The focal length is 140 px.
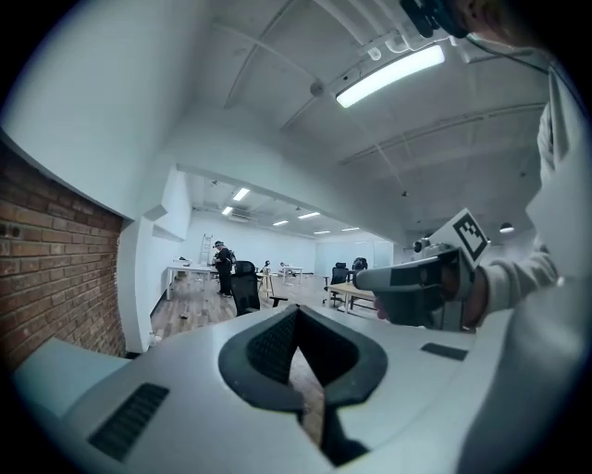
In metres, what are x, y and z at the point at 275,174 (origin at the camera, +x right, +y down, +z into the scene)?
(-0.305, -0.950, 2.013)

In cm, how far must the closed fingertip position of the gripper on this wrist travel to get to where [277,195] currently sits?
216.8

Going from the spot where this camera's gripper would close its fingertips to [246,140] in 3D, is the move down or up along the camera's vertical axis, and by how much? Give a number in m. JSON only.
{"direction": "up", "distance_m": 1.449}

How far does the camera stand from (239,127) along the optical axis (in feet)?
5.385

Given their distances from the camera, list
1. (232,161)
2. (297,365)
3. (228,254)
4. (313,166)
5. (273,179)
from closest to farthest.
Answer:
(297,365) → (232,161) → (273,179) → (313,166) → (228,254)

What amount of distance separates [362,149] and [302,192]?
163.0cm

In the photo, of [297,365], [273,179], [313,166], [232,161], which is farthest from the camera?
[313,166]

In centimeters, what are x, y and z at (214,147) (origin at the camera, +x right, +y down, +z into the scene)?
(-103.3, -113.7, 145.7)

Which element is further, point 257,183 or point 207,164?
point 257,183

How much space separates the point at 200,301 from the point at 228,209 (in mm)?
3748

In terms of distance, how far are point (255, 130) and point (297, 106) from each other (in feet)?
2.376

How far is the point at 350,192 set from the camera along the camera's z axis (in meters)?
3.250

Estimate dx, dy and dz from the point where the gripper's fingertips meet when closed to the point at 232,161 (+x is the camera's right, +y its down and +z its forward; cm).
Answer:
(-82.8, -104.0, 150.4)

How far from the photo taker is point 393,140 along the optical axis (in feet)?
6.573

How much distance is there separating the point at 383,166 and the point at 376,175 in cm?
41.2

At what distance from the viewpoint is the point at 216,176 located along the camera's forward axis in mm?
1569

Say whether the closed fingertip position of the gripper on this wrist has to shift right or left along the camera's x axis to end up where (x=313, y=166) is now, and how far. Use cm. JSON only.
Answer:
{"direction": "right", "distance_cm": 33.9}

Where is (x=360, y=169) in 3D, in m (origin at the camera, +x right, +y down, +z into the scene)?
(1.669, -1.715, 3.191)

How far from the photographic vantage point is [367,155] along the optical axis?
8.647 feet

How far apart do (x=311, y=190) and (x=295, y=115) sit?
50.00 inches

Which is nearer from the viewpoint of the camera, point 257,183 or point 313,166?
point 257,183

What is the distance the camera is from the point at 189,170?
4.545 ft

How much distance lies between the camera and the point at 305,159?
2.409 metres

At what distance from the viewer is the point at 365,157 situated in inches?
107.72

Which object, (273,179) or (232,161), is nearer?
(232,161)

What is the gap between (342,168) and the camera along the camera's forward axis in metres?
3.105

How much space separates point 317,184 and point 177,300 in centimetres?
409.8
